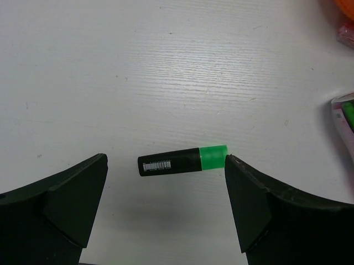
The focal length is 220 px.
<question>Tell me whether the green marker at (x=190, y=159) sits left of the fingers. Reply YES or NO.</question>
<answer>NO</answer>
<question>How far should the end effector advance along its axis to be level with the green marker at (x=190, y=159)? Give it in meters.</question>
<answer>0.054 meters</answer>
